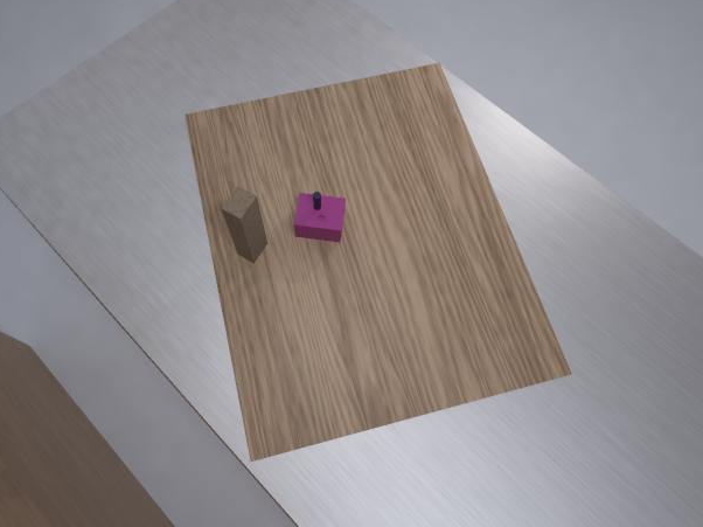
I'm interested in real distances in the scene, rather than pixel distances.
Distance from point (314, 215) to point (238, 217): 14 cm
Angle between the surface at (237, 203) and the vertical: 90 degrees
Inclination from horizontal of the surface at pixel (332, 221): 0 degrees
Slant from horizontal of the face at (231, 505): 0 degrees
